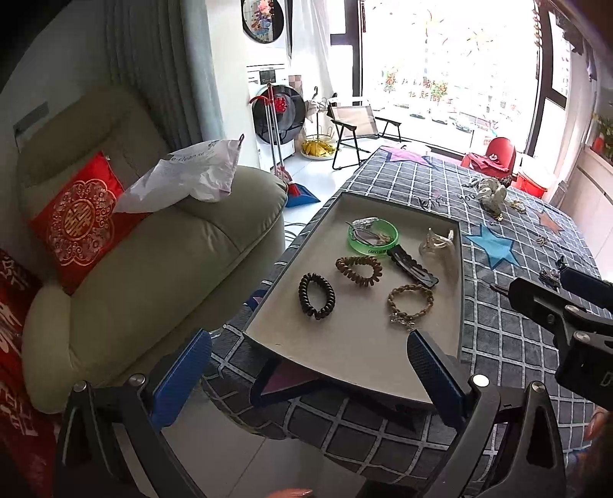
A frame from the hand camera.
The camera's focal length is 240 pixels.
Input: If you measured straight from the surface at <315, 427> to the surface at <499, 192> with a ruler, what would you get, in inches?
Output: 21.7 inches.
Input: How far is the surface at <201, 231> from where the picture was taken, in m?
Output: 0.526 metres.
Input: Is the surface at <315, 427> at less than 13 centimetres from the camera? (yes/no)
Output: No.
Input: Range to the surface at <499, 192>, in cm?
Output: 38.0 centimetres.
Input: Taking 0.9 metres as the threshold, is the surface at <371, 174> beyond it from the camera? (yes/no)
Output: No.
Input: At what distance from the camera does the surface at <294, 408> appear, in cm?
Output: 19.2 centimetres.
